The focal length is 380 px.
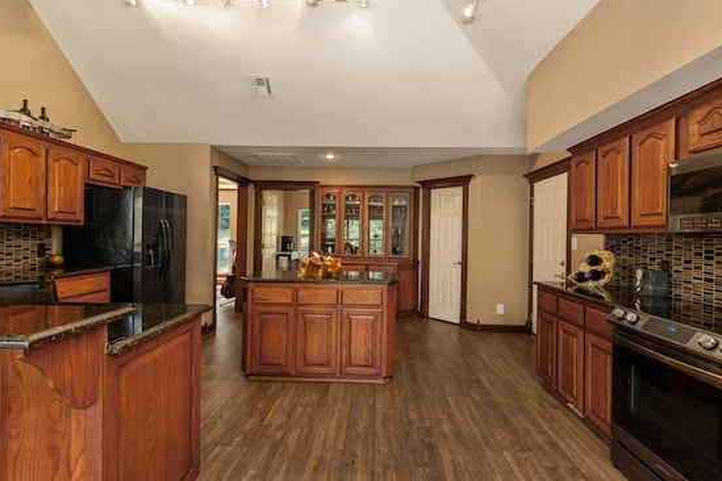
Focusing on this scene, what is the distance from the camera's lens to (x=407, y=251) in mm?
6225

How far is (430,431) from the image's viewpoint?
252cm

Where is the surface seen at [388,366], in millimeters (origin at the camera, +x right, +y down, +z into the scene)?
(247, 1107, 3372)

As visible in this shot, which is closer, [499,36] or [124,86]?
[499,36]

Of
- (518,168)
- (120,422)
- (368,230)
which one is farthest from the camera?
(368,230)

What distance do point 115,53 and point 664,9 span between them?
4.48m

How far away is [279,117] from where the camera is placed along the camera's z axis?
173 inches

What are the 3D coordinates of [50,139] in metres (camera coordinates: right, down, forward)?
(-2.66, -0.86, 3.30)

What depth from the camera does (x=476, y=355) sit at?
4136 mm

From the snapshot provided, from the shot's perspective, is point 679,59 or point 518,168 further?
point 518,168

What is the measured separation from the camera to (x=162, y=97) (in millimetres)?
4213

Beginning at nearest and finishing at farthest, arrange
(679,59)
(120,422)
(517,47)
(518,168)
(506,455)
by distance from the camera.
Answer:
(120,422), (679,59), (506,455), (517,47), (518,168)

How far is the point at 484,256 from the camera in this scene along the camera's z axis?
521 centimetres

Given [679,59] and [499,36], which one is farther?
[499,36]

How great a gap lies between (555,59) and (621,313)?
6.23 feet

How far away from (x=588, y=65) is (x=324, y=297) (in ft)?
8.52

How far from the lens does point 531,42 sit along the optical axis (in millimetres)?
2897

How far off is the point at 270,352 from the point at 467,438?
1.78 metres

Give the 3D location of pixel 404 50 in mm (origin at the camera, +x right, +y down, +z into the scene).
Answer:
(421, -1828, 3633)

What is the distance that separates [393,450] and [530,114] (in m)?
2.85

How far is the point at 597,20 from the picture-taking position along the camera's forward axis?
2.29m

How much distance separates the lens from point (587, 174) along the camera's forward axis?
3065mm

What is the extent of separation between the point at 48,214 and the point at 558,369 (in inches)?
175
